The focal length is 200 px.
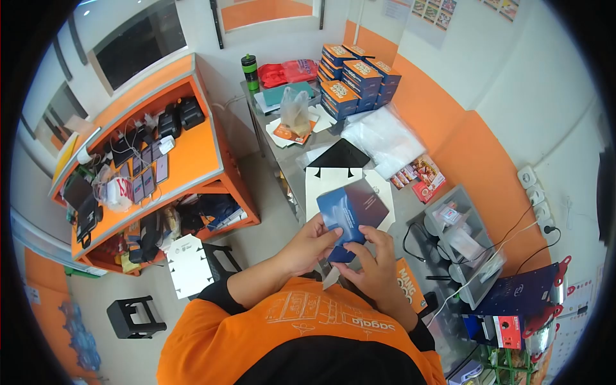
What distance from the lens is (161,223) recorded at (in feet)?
3.50

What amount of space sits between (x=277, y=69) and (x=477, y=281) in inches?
61.35

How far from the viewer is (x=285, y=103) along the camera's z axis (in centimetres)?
75.2

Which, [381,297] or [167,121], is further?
[167,121]

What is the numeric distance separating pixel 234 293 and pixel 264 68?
1183 millimetres

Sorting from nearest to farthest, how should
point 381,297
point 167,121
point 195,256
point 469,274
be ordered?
point 381,297 → point 469,274 → point 167,121 → point 195,256

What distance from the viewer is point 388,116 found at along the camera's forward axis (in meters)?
0.86

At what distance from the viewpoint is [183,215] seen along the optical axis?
51.64 inches

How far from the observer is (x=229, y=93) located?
116.6 centimetres

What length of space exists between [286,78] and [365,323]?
118.4 centimetres

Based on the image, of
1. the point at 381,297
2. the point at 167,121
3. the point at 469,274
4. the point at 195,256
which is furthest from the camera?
the point at 195,256

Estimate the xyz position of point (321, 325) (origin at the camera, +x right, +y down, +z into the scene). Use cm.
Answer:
(1.5, 18.7, 23.8)

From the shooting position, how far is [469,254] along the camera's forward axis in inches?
22.28

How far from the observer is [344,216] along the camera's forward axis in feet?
1.14

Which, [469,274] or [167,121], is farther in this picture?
[167,121]

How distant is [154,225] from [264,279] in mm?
1130

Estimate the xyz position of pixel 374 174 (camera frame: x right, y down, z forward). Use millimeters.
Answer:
(262, -86, 783)

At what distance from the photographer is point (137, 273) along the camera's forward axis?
1129mm

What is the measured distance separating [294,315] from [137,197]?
96.8 cm

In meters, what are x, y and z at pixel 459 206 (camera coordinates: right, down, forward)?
(0.671, 0.047, 0.703)

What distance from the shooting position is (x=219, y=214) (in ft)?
4.23

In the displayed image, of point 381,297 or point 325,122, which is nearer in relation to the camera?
point 381,297

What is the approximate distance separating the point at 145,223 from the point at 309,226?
1.26 m
